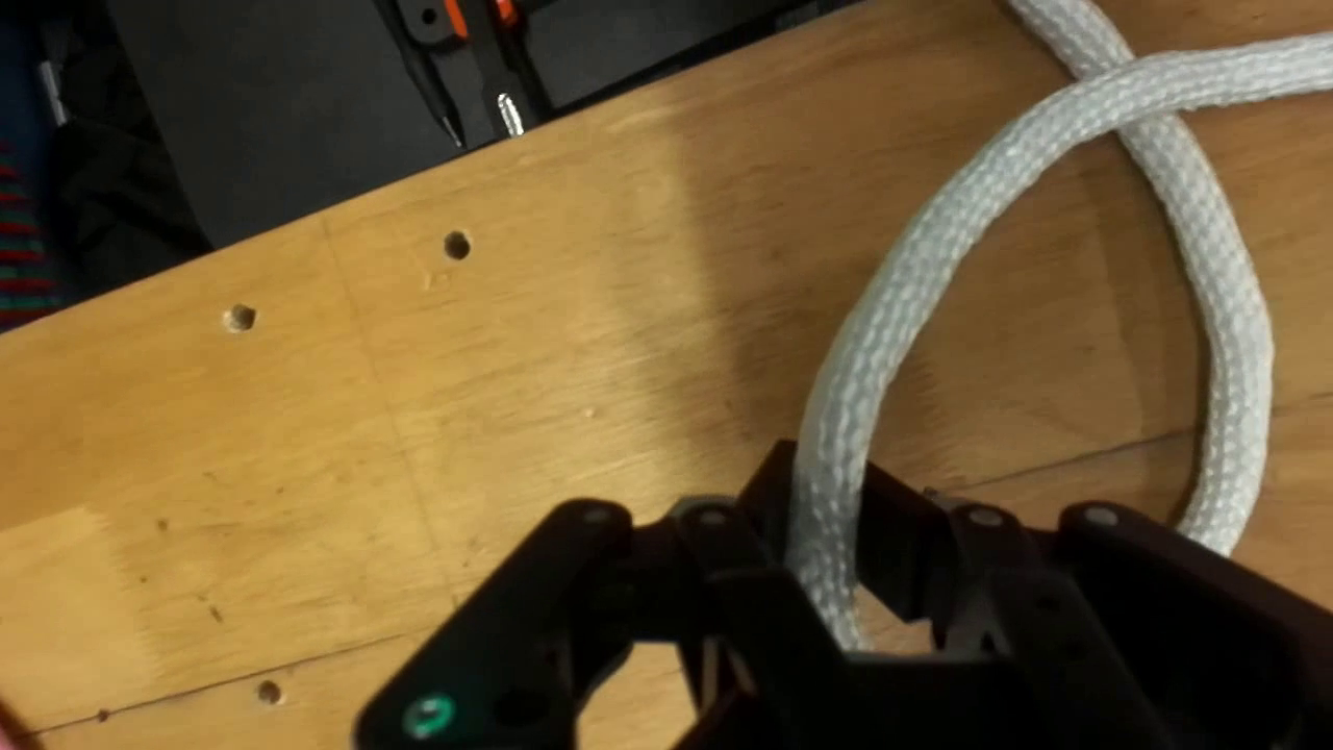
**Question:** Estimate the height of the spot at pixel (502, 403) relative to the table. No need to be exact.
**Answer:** about 0 millimeters

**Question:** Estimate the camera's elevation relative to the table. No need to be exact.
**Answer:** about 233 millimeters

